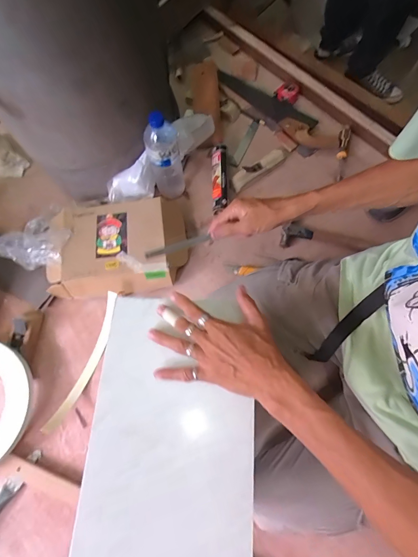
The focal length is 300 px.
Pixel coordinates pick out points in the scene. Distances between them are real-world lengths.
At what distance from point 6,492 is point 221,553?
22.35 inches

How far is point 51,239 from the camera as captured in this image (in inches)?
29.48

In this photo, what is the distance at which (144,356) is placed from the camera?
0.403m

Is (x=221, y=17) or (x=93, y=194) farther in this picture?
(x=221, y=17)

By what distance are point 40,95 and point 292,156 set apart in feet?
2.248

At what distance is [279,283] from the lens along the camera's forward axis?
1.871 feet

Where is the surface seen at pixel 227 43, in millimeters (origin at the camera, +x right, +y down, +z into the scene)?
(68, -861, 1091)

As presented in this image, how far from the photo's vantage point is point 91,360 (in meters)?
0.730

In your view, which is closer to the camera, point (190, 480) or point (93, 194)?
point (190, 480)

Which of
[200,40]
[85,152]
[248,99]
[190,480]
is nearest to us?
[190,480]

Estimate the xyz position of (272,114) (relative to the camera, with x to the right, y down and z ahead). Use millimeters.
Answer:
(207, -537, 977)

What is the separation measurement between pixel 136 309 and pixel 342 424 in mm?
285

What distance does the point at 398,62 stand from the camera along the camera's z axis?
1617mm

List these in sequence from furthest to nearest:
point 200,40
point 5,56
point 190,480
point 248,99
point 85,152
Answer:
point 200,40, point 248,99, point 85,152, point 5,56, point 190,480

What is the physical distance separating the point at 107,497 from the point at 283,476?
0.323m

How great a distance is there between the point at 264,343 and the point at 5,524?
72.5 centimetres

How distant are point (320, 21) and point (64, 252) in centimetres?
185.4

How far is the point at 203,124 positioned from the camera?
843 millimetres

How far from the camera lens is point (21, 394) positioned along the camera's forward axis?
2.322ft

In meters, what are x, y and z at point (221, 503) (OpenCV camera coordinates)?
(0.014, 0.261, 0.352)

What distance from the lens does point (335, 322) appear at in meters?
0.525

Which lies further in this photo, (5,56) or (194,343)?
(5,56)

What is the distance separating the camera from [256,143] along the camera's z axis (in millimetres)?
955
